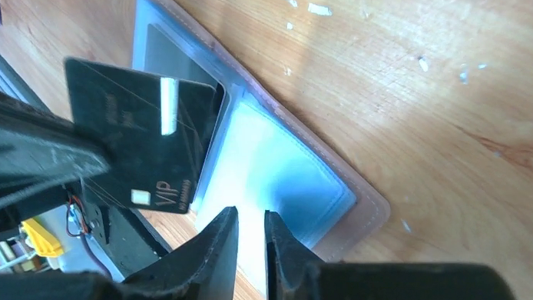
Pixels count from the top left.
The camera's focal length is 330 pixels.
Tell me if the glossy black card at (145, 112) is wider than 12 cm.
=> no
